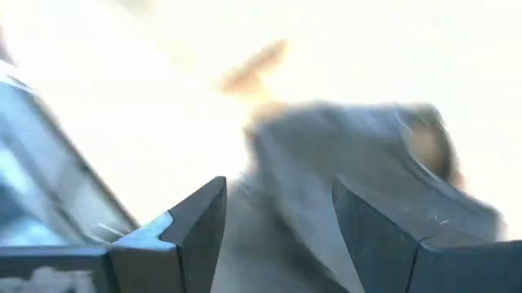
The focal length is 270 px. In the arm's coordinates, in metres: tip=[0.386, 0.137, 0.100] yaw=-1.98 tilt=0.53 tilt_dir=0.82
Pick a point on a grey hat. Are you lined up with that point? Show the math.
Grey hat: pixel (342, 172)
Spot straight below the gripper: (341, 148)
Gap right in the image: about 0.002 m
Gap up in the image: about -0.018 m
Image right, in the arm's axes = (cos(yaw), sin(yaw)) = (cos(-1.98), sin(-1.98)) = (-0.398, -0.917)
Image up, in the arm's axes = (-sin(yaw), cos(yaw)) = (0.917, -0.398)
Move = gap right * image right + gap up * image up = 0.002 * (-0.398, -0.917) + (-0.018) * (0.917, -0.398) = (-0.017, 0.005) m
New position = tip + move = (0.386, 0.137) + (-0.017, 0.005) = (0.369, 0.142) m
Length of the move = sqrt((-0.017)^2 + 0.005^2) = 0.018 m
Lined up (within 0.02 m)? 0.018 < 0.02, so yes
